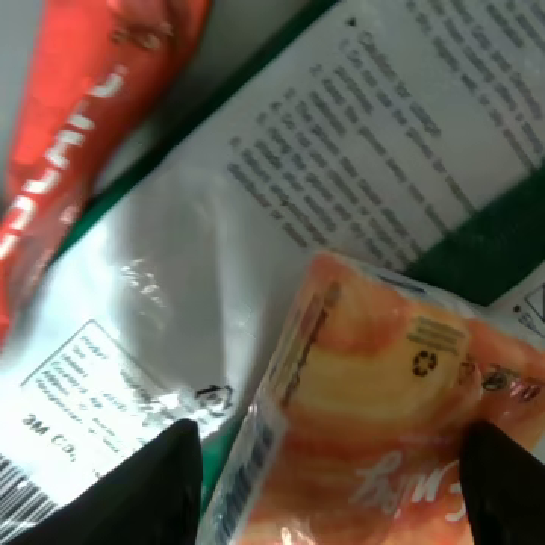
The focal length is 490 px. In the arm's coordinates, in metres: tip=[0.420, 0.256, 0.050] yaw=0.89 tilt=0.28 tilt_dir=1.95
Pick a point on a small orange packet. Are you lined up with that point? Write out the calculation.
Small orange packet: at (373, 326)
Where the gripper would land: (322, 447)
Gap right in the picture ~ 0.007 m
Gap up in the picture ~ 0.028 m
Picture right, in the arm's axes = (cos(yaw), sin(yaw)) = (cos(0.89), sin(0.89)) = (0.629, 0.777)
Picture up, in the arm's axes = (-sin(yaw), cos(yaw)) = (-0.777, 0.629)
Move = gap right * picture right + gap up * picture up = 0.007 * (0.629, 0.777) + 0.028 * (-0.777, 0.629) = (-0.017, 0.023) m
Goal = tip + move = (0.420, 0.256) + (-0.017, 0.023) = (0.403, 0.279) m
Length of the move = sqrt((-0.017)**2 + 0.023**2) = 0.029 m
Lined up (within 0.02 m)? 0.029 >= 0.02, so no
